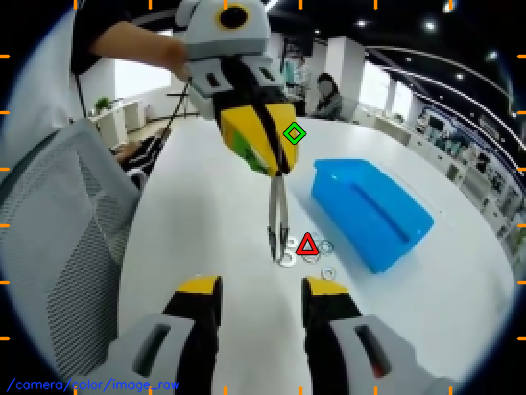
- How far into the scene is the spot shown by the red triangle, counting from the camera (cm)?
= 18.3
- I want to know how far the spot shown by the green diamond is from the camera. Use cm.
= 9.9
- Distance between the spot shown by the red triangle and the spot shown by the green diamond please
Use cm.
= 12.4
